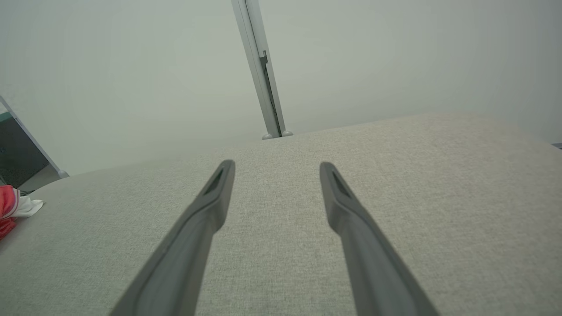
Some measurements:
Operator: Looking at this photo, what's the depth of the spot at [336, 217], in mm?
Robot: 82 millimetres
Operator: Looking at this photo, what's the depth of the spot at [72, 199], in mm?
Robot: 393 millimetres
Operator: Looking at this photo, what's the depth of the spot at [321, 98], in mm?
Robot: 665 millimetres
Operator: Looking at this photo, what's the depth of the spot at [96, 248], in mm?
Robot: 258 millimetres
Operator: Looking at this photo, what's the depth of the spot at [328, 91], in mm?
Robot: 651 millimetres
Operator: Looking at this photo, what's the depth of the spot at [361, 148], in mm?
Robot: 332 millimetres
